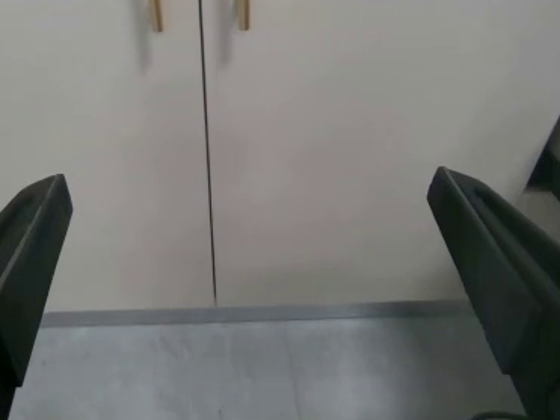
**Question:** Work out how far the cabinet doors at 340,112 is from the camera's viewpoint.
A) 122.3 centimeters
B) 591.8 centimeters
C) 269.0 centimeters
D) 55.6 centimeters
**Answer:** D)

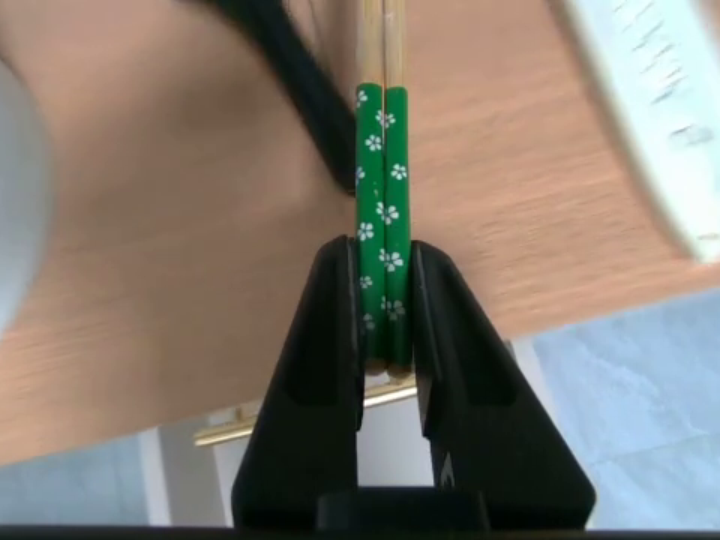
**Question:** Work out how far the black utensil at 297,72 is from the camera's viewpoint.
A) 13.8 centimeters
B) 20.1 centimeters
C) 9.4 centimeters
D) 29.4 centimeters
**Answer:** B)

